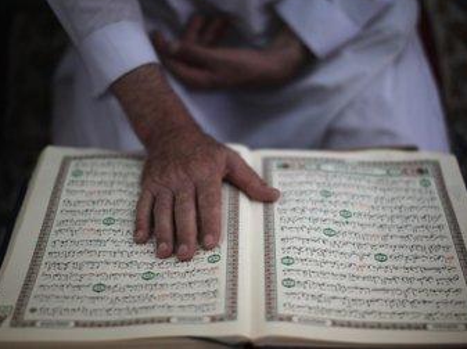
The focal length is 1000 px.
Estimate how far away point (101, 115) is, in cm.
130.0
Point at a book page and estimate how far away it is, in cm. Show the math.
Location: (106, 262)
Opposite edges: (9, 248), (247, 290)
Span in pixels = √((247 − 9)² + (290 − 248)²) = 242 px
Physical span ≈ 23.5 cm
Depth = focal length × physical span ÷ span in pixels = 1000 × 23.5 ÷ 242 = 97.1 cm
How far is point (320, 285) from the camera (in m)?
0.966
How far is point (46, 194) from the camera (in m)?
1.064
